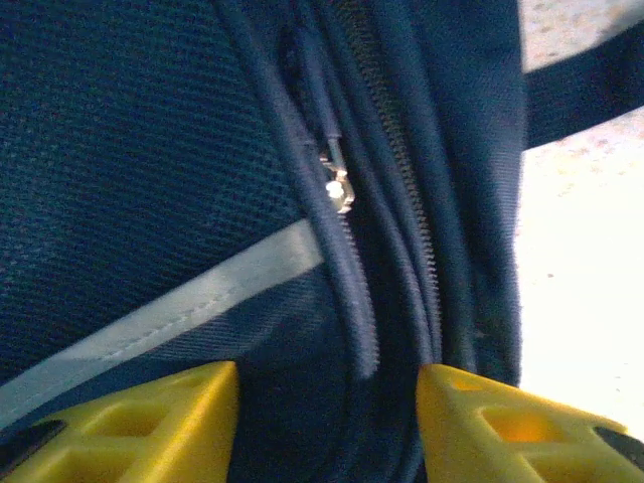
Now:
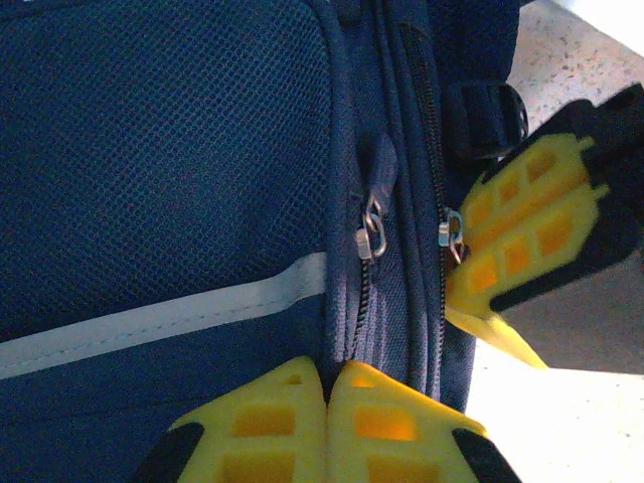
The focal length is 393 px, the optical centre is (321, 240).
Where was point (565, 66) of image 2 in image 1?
out of view
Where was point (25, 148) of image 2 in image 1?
out of view
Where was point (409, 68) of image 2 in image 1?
out of view
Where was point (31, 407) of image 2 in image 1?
out of view
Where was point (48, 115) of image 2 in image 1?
out of view
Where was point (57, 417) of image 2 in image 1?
out of view
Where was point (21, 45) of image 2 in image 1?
out of view
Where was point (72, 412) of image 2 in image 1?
out of view
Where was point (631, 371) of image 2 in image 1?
out of view
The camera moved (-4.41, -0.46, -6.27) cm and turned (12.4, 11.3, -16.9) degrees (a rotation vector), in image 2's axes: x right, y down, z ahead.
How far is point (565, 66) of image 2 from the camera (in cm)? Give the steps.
Match in image 1: out of view, so can't triangulate
Estimated depth ~ 21.5 cm
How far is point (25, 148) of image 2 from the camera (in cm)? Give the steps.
Match in image 1: out of view, so can't triangulate
Estimated depth ~ 11.0 cm
